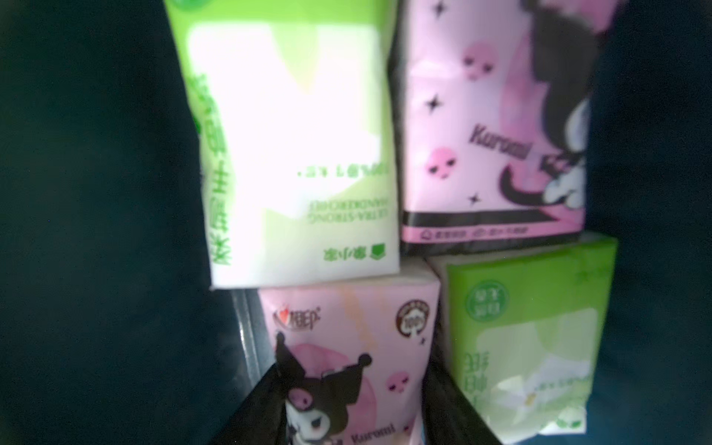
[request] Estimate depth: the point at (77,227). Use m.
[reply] 0.053 m or so.
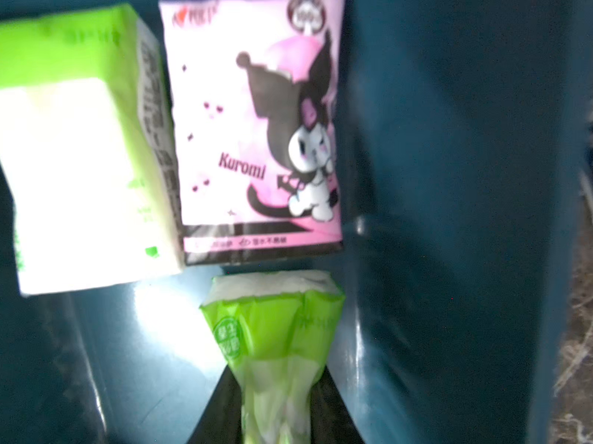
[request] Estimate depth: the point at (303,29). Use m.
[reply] 0.068 m or so.
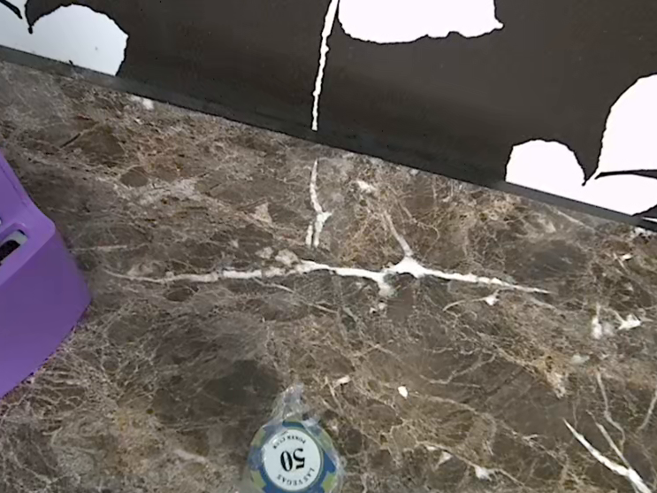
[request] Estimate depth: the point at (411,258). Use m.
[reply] 0.408 m or so.
